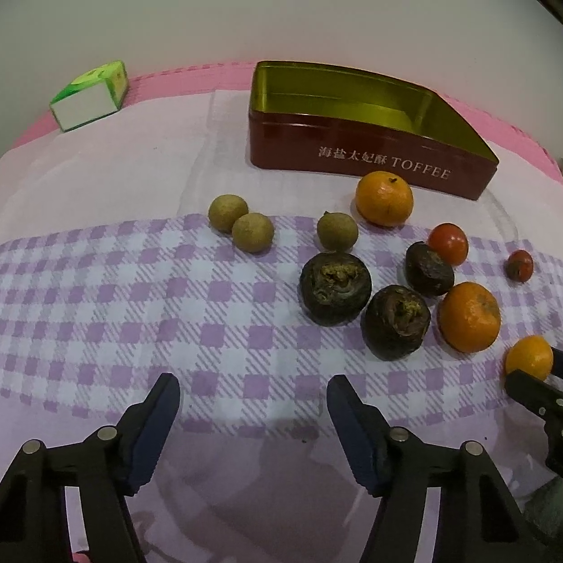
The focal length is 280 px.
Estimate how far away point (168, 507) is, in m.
0.107
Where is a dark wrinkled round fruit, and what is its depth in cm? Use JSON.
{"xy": [334, 279], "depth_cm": 13.3}
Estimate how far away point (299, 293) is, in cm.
15.6
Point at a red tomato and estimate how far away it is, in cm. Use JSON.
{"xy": [447, 239], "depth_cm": 14.5}
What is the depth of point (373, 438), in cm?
7.1
